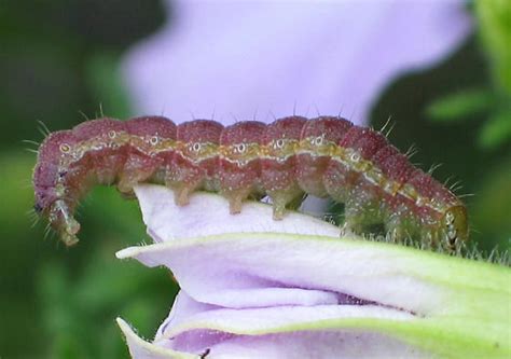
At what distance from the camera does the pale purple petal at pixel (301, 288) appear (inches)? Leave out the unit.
5.4

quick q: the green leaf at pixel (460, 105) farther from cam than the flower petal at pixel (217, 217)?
yep

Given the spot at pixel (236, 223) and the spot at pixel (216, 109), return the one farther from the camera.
spot at pixel (216, 109)

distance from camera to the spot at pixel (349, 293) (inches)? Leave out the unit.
5.3

